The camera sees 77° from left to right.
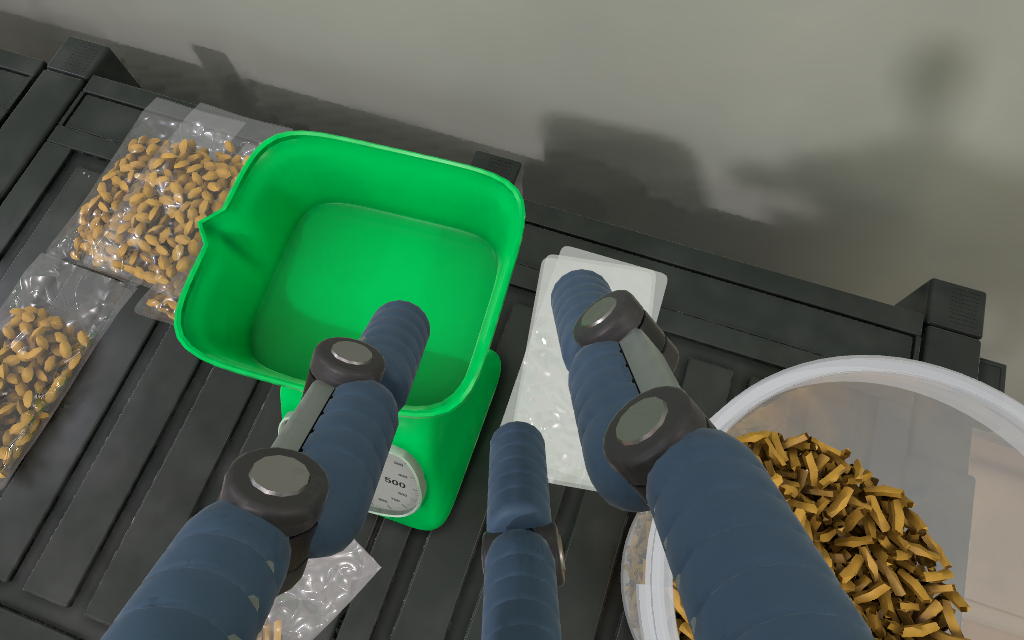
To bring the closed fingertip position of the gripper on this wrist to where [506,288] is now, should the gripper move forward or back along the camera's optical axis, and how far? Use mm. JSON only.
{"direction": "forward", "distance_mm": 117}

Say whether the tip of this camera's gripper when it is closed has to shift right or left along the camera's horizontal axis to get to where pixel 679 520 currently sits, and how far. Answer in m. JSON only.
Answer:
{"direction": "right", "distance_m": 0.023}

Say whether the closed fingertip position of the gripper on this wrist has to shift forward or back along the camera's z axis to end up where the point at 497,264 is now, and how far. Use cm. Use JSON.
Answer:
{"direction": "forward", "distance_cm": 17.0}

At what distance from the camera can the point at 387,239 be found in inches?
13.62

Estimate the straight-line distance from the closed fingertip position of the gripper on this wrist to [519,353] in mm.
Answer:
300

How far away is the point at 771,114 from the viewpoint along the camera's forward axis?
528mm

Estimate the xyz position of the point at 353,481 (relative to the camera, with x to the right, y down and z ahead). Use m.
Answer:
(-0.025, 0.026, 0.103)

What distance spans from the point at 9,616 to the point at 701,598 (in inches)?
20.08

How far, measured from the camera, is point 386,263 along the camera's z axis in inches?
13.42

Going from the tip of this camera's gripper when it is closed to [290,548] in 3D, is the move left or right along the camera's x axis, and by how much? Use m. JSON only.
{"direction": "left", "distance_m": 0.029}

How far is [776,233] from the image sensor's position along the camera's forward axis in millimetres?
674

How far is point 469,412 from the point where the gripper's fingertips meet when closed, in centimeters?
25.3

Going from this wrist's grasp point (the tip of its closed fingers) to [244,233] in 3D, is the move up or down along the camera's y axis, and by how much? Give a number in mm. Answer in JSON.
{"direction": "up", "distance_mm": 57}

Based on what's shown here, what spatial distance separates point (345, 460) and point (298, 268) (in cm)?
25.5

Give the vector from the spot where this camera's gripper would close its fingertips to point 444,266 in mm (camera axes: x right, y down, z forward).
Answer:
(-32, -44, 173)

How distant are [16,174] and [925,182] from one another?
0.75 m

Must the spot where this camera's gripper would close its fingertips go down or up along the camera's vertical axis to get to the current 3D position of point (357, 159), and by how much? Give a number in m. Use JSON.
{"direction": "up", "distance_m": 0.095}

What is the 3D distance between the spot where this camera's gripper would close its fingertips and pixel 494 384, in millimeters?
284

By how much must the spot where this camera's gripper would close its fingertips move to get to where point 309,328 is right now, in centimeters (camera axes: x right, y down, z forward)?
(-10.0, -1.1, 16.3)

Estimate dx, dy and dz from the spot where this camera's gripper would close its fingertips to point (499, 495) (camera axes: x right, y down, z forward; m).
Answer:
(0.000, 0.027, -0.008)
